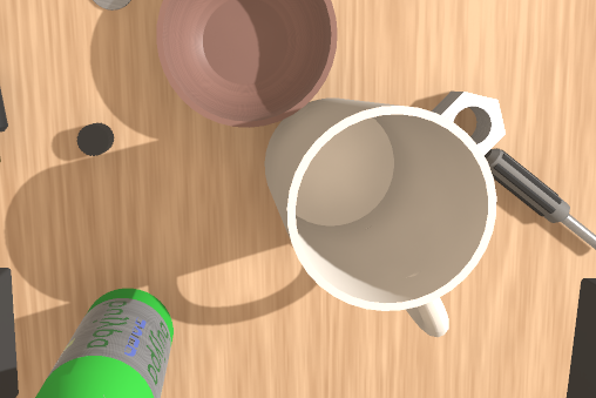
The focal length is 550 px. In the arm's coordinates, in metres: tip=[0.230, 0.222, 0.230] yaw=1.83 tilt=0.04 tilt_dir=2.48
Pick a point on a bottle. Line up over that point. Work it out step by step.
Bottle: pixel (106, 377)
Spot straight below the gripper: (248, 170)
Error right in the picture ≈ -0.060 m
Error up in the picture ≈ -0.071 m
Picture right, in the arm's axes = (cos(yaw), sin(yaw)) = (cos(1.83), sin(1.83)) = (-0.256, 0.967)
Picture up, in the arm's axes = (-sin(yaw), cos(yaw)) = (-0.967, -0.256)
Move = error right * picture right + error up * picture up = -0.060 * (-0.256, 0.967) + (-0.071) * (-0.967, -0.256) = (0.084, -0.040) m
Goal = tip + move = (0.230, 0.222) + (0.084, -0.040) = (0.314, 0.182) m
Length of the move = sqrt(0.084^2 + (-0.040)^2) = 0.093 m
Already lined up (within 0.02 m)? 0.093 >= 0.02, so no
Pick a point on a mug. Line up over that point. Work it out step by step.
Mug: pixel (383, 203)
Spot straight below the gripper: (248, 170)
Error right in the picture ≈ 0.073 m
Error up in the picture ≈ -0.016 m
Picture right, in the arm's axes = (cos(yaw), sin(yaw)) = (cos(1.83), sin(1.83)) = (-0.256, 0.967)
Picture up, in the arm's axes = (-sin(yaw), cos(yaw)) = (-0.967, -0.256)
Move = error right * picture right + error up * picture up = 0.073 * (-0.256, 0.967) + (-0.016) * (-0.967, -0.256) = (-0.003, 0.075) m
Goal = tip + move = (0.230, 0.222) + (-0.003, 0.075) = (0.227, 0.297) m
Length of the move = sqrt((-0.003)^2 + 0.075^2) = 0.075 m
Already lined up (within 0.02 m)? 0.075 >= 0.02, so no
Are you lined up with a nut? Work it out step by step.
Nut: pixel (482, 113)
Spot straight below the gripper: (248, 170)
Error right in the picture ≈ 0.124 m
Error up in the picture ≈ 0.033 m
Picture right, in the arm's axes = (cos(yaw), sin(yaw)) = (cos(1.83), sin(1.83)) = (-0.256, 0.967)
Picture up, in the arm's axes = (-sin(yaw), cos(yaw)) = (-0.967, -0.256)
Move = error right * picture right + error up * picture up = 0.124 * (-0.256, 0.967) + 0.033 * (-0.967, -0.256) = (-0.064, 0.111) m
Goal = tip + move = (0.230, 0.222) + (-0.064, 0.111) = (0.166, 0.333) m
Length of the move = sqrt((-0.064)^2 + 0.111^2) = 0.128 m
Lined up (within 0.02 m)? 0.128 >= 0.02, so no
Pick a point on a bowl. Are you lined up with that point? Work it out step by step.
Bowl: pixel (246, 34)
Spot straight below the gripper: (248, 170)
Error right in the picture ≈ -0.002 m
Error up in the picture ≈ 0.074 m
Picture right, in the arm's axes = (cos(yaw), sin(yaw)) = (cos(1.83), sin(1.83)) = (-0.256, 0.967)
Picture up, in the arm's axes = (-sin(yaw), cos(yaw)) = (-0.967, -0.256)
Move = error right * picture right + error up * picture up = -0.002 * (-0.256, 0.967) + 0.074 * (-0.967, -0.256) = (-0.071, -0.021) m
Goal = tip + move = (0.230, 0.222) + (-0.071, -0.021) = (0.159, 0.201) m
Length of the move = sqrt((-0.071)^2 + (-0.021)^2) = 0.074 m
Lined up (within 0.02 m)? 0.074 >= 0.02, so no
